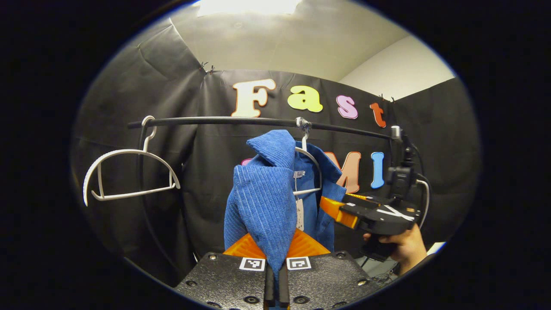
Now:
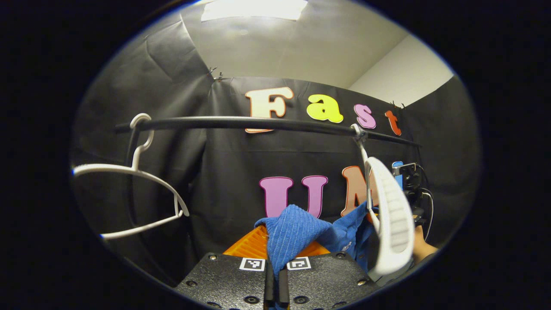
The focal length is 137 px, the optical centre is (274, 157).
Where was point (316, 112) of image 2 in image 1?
[296, 102]
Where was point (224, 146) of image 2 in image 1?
[213, 131]
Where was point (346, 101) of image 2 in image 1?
[330, 92]
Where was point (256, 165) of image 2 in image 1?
[240, 147]
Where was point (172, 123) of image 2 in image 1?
[173, 122]
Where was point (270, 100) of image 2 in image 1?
[254, 91]
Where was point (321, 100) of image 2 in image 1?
[302, 91]
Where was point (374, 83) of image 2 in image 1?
[366, 77]
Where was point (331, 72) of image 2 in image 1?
[324, 63]
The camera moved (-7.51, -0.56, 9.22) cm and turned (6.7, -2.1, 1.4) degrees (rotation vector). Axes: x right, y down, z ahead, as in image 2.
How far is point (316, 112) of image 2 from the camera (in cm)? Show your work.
Same point in image 1: (296, 102)
Lens distortion: too large to triangulate
Depth ~ 68.7 cm
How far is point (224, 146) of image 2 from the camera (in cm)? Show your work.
Same point in image 1: (213, 131)
Lens distortion: too large to triangulate
Depth ~ 59.1 cm
